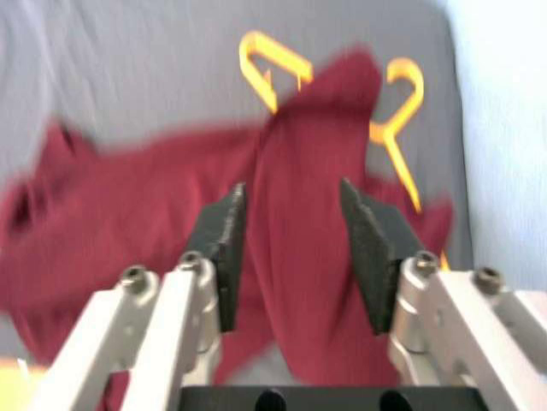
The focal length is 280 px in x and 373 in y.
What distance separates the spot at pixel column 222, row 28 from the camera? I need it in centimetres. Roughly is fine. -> Roughly 49 cm.
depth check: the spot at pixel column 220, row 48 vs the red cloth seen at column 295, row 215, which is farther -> Probably the spot at pixel column 220, row 48.
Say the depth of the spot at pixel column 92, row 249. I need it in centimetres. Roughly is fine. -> Approximately 35 cm.
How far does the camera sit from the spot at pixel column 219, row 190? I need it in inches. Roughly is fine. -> Its depth is about 15 in.
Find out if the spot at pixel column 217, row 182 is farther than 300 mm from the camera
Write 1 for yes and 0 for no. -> 1
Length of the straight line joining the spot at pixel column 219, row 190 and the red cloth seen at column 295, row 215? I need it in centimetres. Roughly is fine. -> I get 10 cm.
